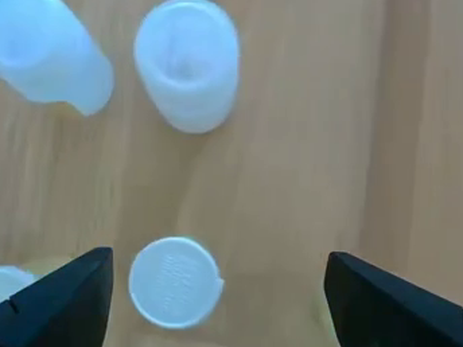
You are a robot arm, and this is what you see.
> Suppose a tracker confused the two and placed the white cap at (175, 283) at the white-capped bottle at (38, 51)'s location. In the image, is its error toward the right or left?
left
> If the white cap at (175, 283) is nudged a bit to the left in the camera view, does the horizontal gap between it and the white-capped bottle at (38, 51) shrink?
yes
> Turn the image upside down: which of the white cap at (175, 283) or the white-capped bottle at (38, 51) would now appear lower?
the white-capped bottle
